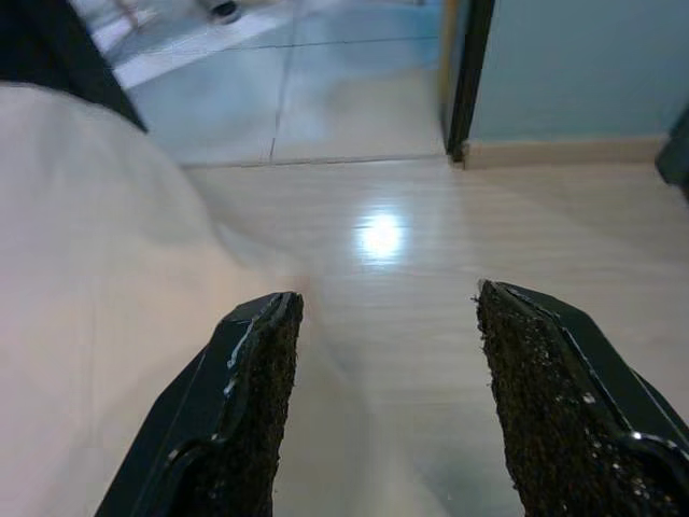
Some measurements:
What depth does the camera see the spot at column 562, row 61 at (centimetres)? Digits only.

84.3

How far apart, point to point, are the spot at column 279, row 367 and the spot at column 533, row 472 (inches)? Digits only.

1.9

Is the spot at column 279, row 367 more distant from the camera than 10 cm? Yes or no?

no

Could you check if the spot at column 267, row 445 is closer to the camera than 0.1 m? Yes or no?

yes

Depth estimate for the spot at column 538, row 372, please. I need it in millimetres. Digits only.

74

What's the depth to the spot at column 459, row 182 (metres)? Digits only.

1.015

